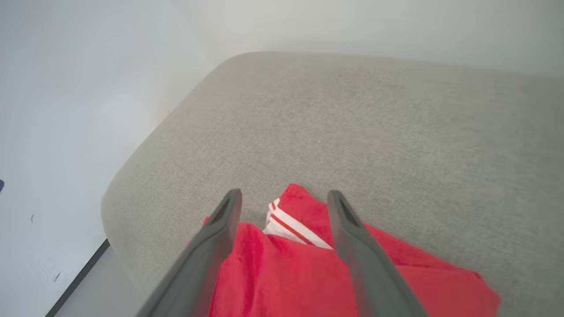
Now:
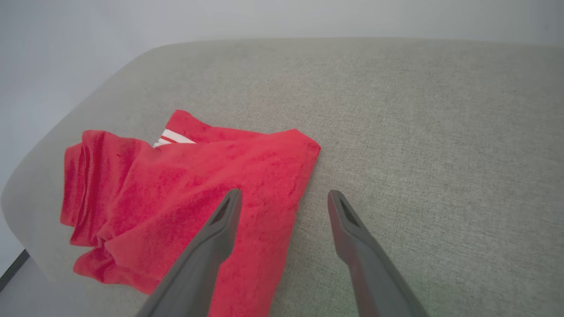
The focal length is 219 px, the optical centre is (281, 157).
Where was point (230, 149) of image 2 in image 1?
hidden
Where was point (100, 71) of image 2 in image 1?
[173, 73]
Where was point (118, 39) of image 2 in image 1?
[189, 39]
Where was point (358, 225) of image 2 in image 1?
on the gripper
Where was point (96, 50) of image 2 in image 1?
[169, 52]
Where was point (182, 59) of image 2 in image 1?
[266, 83]
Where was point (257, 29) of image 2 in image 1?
[345, 38]
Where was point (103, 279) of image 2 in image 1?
out of view
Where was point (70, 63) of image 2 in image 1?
[146, 66]
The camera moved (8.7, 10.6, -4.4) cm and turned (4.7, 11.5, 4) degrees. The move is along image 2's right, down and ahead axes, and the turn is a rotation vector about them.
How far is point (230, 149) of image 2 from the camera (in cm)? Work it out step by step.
Same point in image 1: hidden, so can't triangulate
Estimated depth ≈ 19.3 cm
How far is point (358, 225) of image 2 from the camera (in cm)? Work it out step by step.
Same point in image 1: it moves with the camera, so can't triangulate
Estimated depth ≈ 8.9 cm
